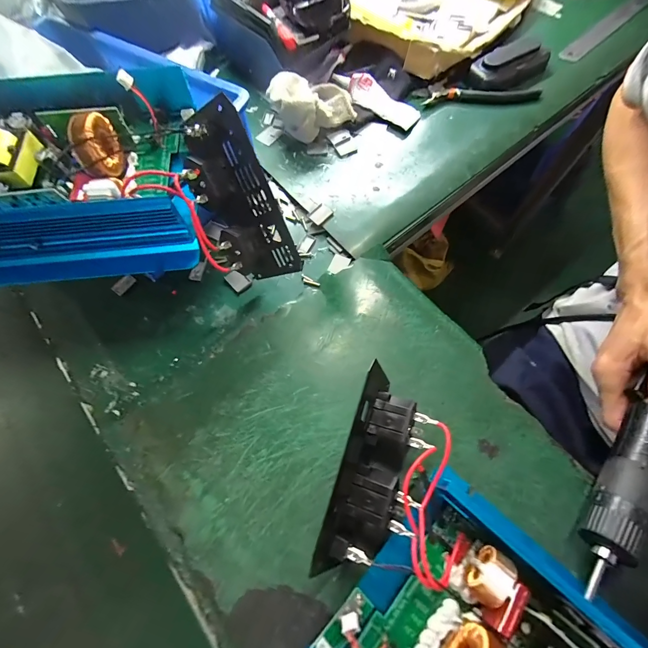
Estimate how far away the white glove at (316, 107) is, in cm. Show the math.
Endpoints: (278, 72), (313, 141)
Real size ≈ 8.9 cm
Size in pixels = √((313 − 278)² + (141 − 72)²) = 77 px
Focal length ≈ 330 px
Depth = focal length × real size ÷ size in pixels = 330 × 8.9 ÷ 77 = 38.1 cm
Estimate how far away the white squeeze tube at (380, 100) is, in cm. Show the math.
Endpoints: (335, 74), (410, 129)
Real size ≈ 11.6 cm
Size in pixels = √((410 − 335)² + (129 − 74)²) = 93 px
Depth = focal length × real size ÷ size in pixels = 330 × 11.6 ÷ 93 = 41.2 cm
